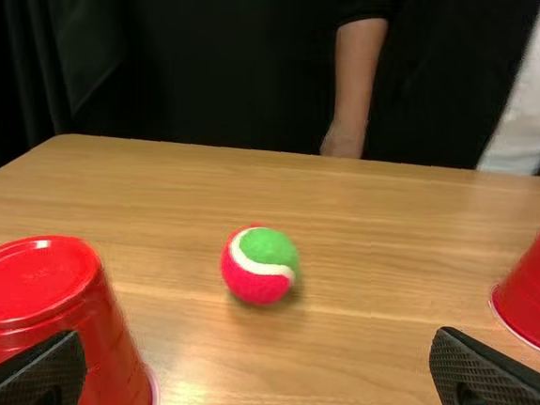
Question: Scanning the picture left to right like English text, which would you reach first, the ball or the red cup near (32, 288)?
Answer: The red cup

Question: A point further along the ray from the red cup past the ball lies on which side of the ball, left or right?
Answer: Right

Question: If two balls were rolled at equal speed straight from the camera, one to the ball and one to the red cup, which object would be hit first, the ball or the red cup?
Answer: The red cup

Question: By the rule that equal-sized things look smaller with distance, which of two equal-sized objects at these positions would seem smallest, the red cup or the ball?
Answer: The ball

